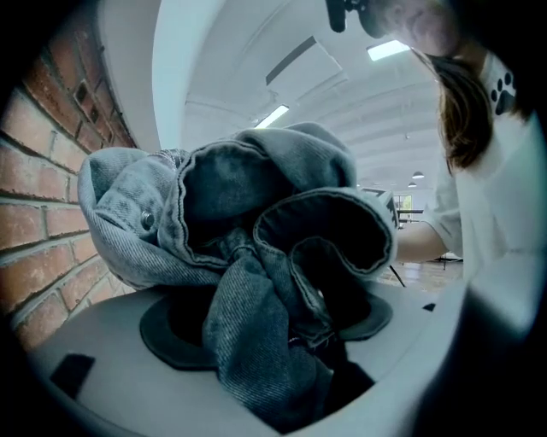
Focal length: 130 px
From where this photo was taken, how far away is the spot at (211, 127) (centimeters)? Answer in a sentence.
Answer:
From the viewpoint of this photo, the spot at (211, 127) is 229.9 centimeters away.
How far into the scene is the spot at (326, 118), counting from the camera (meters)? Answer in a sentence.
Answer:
Measured from the camera, the spot at (326, 118) is 2.549 meters away.
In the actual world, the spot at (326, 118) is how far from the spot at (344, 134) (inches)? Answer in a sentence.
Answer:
The spot at (326, 118) and the spot at (344, 134) are 37.7 inches apart.
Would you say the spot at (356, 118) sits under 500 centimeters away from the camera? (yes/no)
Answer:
yes
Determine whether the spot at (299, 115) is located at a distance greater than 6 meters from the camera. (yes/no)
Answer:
no
